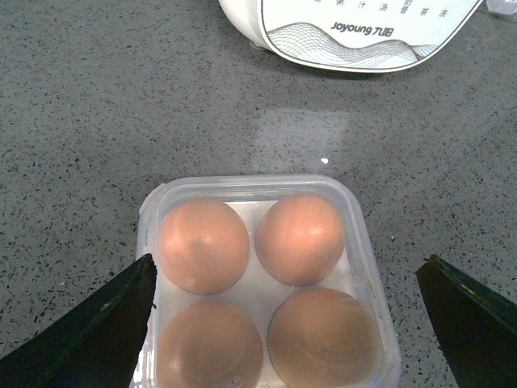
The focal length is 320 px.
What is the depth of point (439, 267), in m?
0.092
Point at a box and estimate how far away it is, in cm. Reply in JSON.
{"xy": [257, 293], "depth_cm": 15.2}
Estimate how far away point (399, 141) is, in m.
0.259
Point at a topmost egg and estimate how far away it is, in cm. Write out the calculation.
Position in the image: (300, 240)
Edge pixels: (274, 278), (326, 200)
Size in pixels = √((326 − 274)² + (278 − 200)²) = 94 px
True size ≈ 4.3 cm
Depth = focal length × true size / size in pixels = 320 × 4.3 / 94 = 14.6 cm
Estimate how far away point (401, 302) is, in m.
0.193
